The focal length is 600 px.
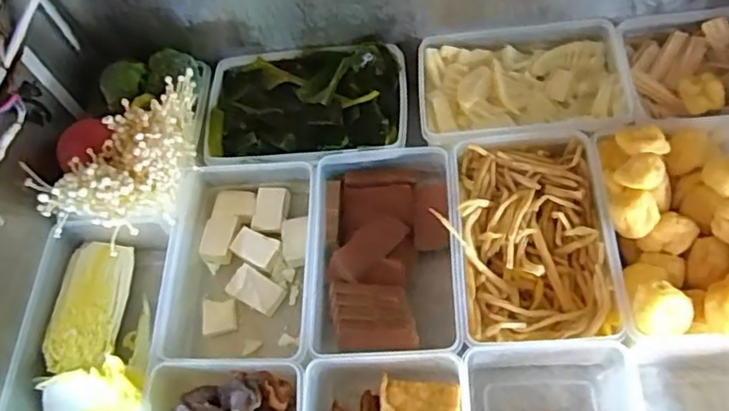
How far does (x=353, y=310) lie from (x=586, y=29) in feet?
1.170

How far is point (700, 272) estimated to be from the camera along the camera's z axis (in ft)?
1.528

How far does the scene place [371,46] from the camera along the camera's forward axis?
599 millimetres

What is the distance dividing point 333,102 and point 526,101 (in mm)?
189

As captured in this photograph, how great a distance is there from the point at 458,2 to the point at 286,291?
31.6 centimetres

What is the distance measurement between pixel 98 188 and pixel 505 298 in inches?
13.49

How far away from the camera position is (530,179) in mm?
525

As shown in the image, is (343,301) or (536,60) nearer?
(343,301)

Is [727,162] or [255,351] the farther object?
[255,351]

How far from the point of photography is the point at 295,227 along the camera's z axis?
0.577 meters

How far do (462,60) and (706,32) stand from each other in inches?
9.17

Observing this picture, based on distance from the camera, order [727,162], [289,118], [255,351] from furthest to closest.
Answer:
[289,118] → [255,351] → [727,162]

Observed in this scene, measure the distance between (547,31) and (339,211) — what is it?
0.274 metres

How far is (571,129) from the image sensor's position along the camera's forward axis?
0.540 meters

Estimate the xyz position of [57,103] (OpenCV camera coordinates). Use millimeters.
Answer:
(-292, -97, 573)

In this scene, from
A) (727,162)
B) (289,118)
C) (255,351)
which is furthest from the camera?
(289,118)

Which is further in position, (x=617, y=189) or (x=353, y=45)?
(x=353, y=45)

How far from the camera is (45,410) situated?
52.2 cm

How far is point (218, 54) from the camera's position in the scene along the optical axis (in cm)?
63.9

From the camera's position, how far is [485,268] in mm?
501

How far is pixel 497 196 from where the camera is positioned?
1.718ft

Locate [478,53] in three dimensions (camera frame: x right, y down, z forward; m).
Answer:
(0.115, -0.154, 0.612)

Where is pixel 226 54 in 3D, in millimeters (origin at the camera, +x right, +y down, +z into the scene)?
(-146, -160, 637)
